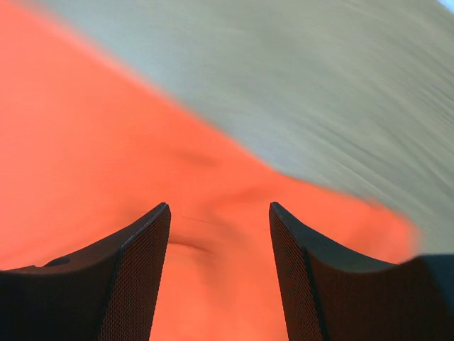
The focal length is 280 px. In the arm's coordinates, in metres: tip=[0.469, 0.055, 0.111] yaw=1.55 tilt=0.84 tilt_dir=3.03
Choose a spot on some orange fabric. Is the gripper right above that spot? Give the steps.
Orange fabric: pixel (98, 148)
Going straight down, the gripper lands at: (212, 192)
Gap right in the image ~ -0.095 m
Gap up in the image ~ 0.037 m
Image right, in the arm's axes = (cos(yaw), sin(yaw)) = (cos(1.55), sin(1.55)) = (0.021, 1.000)
Image up, in the arm's axes = (-sin(yaw), cos(yaw)) = (-1.000, 0.021)
Move = gap right * image right + gap up * image up = -0.095 * (0.021, 1.000) + 0.037 * (-1.000, 0.021) = (-0.039, -0.094) m
Goal = tip + move = (0.469, 0.055) + (-0.039, -0.094) = (0.430, -0.039) m
Distance to move = sqrt((-0.039)**2 + (-0.094)**2) = 0.102 m
Lined up (within 0.02 m)? 0.102 >= 0.02, so no
